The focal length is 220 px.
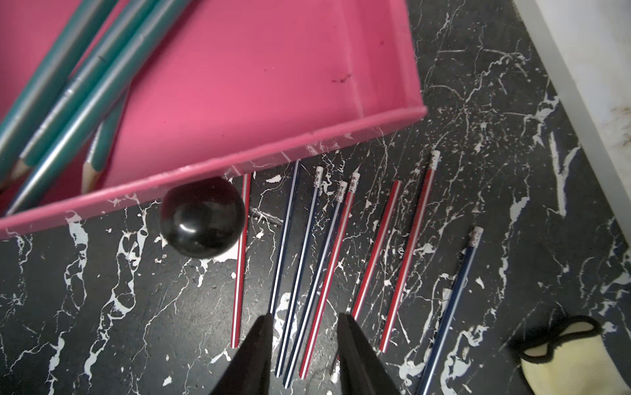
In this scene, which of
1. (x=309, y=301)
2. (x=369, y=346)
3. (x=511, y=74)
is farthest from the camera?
(x=511, y=74)

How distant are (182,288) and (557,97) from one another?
423 millimetres

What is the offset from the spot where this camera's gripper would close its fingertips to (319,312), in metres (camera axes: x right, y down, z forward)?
(0.012, 0.049, 0.116)

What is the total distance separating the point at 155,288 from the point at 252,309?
0.096m

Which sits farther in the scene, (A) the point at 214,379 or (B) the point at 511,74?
(B) the point at 511,74

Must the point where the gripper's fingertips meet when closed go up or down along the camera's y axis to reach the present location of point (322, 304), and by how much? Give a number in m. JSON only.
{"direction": "down", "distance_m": 0.042}

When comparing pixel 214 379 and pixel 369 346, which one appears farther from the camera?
pixel 214 379

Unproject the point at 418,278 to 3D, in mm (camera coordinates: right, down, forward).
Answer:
(111, 72, 218)

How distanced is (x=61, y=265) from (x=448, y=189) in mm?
389

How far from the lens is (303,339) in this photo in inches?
8.38

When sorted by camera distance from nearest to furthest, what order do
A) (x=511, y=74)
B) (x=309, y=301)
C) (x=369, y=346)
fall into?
1. (x=369, y=346)
2. (x=309, y=301)
3. (x=511, y=74)

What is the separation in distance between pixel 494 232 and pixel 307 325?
8.06 inches

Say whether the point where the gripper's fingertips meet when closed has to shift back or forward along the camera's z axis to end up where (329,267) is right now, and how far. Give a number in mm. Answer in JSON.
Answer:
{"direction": "forward", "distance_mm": 119}

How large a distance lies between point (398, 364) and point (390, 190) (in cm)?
15.6

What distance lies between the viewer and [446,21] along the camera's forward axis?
9.21 inches

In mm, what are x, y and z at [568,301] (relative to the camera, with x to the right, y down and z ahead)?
(259, 92, 218)

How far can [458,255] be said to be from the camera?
0.219 meters

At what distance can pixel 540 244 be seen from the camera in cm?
22.1

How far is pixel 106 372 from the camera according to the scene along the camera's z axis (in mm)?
211

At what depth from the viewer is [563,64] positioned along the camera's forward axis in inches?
8.58

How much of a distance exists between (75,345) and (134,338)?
0.057m

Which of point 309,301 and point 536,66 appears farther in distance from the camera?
point 536,66

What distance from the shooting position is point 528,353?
0.679 feet

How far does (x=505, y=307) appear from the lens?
21.7cm

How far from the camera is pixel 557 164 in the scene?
22.6 centimetres

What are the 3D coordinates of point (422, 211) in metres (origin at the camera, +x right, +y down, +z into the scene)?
(0.115, 0.010, 0.218)

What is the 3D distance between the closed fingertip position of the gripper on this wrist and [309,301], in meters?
0.122
